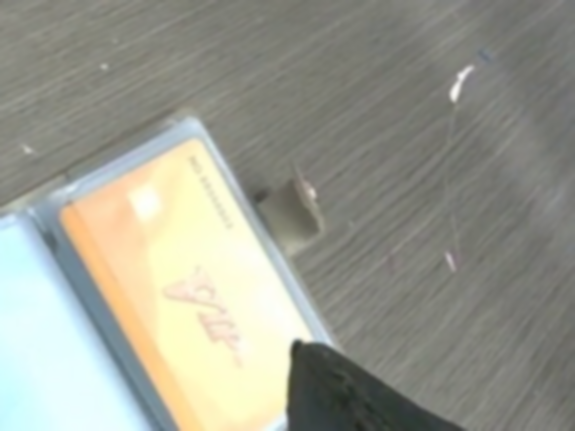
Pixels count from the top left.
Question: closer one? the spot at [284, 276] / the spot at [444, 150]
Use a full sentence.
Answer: Comparing how far the spot at [284, 276] and the spot at [444, 150] are from the camera, the nearer is the spot at [284, 276].

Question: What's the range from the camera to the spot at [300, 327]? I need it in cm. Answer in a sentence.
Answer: The camera's distance to the spot at [300, 327] comes out to 28.3cm.

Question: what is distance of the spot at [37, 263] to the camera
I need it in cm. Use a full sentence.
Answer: Looking through the camera, the spot at [37, 263] is about 23.4cm away.

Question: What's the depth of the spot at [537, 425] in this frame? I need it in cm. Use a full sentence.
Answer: From where the picture was taken, the spot at [537, 425] is about 37.3cm away.

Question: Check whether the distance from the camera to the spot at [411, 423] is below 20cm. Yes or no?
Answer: Yes.

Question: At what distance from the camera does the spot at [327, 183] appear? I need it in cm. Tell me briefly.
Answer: The spot at [327, 183] lies at roughly 33.9cm from the camera.

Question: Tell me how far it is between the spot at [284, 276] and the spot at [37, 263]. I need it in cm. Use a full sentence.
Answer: The segment joining the spot at [284, 276] and the spot at [37, 263] has a length of 8.4cm.

